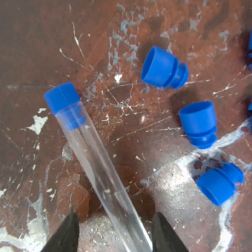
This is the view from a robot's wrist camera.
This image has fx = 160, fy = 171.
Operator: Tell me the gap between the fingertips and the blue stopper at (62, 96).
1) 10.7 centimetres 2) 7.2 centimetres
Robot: 2
